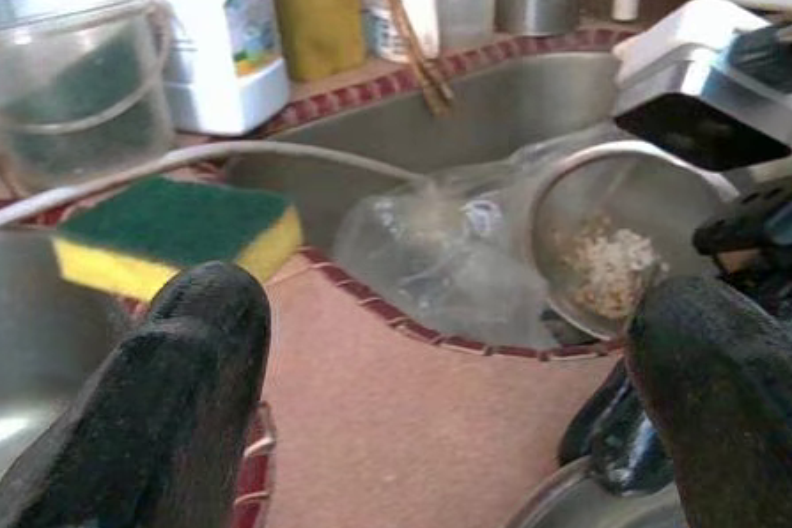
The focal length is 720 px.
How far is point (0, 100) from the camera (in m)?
0.376
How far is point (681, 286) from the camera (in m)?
0.095
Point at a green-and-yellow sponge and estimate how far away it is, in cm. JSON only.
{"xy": [160, 227], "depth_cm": 32.7}
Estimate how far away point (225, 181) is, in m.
0.449
